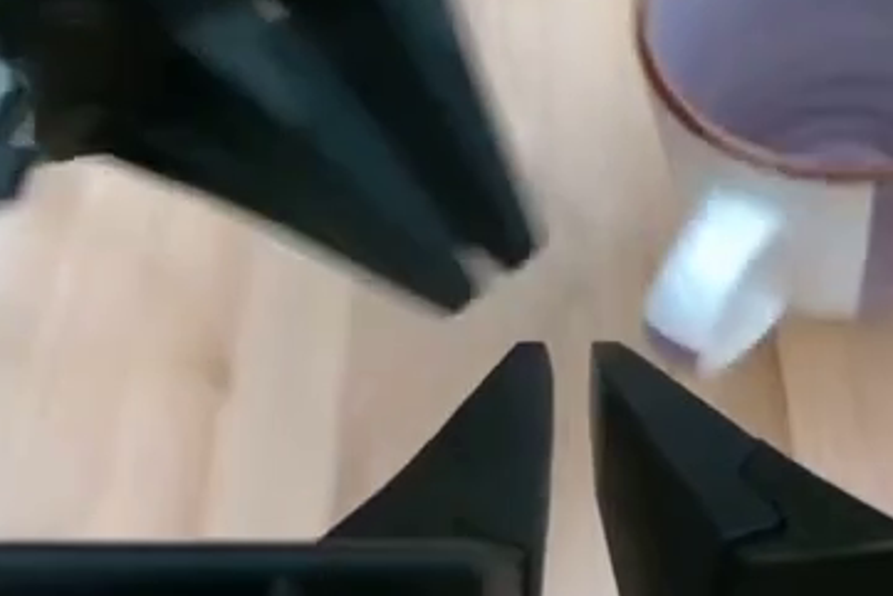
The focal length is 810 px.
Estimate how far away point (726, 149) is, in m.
0.15
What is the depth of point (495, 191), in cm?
13.5
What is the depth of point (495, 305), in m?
0.27
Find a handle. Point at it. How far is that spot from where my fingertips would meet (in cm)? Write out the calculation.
Where the fingertips would meet: pixel (581, 371), depth ≈ 10.9 cm
Handle: pixel (721, 288), depth ≈ 15.8 cm
Forward = object depth - fingertip depth = 15.8 - 10.9 = 4.9 cm
Right of the fingertips ≈ 3.2 cm
Down from the fingertips ≈ -0.8 cm
Straight-line distance = √(forward² + right² + down²) = √(4.9² + 3.2² + (-0.8)²) = 5.9 cm
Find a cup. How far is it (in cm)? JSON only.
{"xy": [874, 8], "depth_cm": 19.7}
